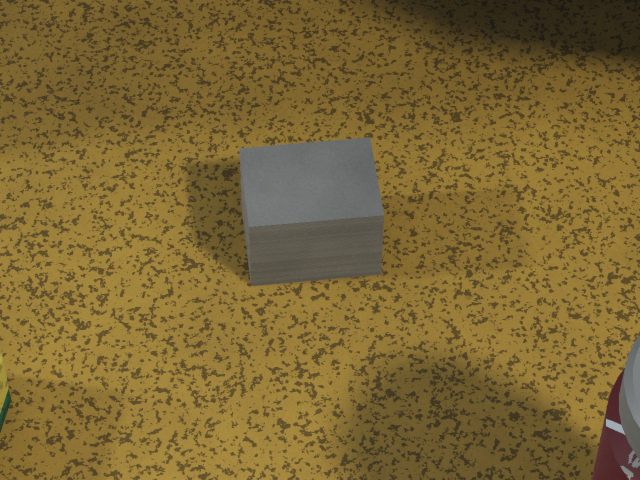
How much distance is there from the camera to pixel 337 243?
666 mm

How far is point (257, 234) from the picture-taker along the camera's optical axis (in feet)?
2.16

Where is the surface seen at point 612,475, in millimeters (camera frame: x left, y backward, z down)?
(-77, -522, 62)

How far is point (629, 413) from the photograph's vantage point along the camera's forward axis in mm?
505

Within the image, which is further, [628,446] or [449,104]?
[449,104]

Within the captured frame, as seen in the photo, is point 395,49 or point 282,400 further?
point 395,49

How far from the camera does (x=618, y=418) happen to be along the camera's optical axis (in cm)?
52.0

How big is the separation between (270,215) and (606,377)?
12.3 centimetres

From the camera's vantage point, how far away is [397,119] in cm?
72.8

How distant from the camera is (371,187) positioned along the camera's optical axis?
0.67 metres

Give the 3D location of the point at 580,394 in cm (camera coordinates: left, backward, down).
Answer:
(-8.5, -65.2, 5.1)

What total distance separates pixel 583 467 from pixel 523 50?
18.5 centimetres

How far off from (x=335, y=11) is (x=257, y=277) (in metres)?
0.14

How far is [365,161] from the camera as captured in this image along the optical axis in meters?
0.67

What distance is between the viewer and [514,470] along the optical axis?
2.078 ft

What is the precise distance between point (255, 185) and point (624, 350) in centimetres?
13.5

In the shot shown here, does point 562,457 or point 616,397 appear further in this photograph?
point 562,457
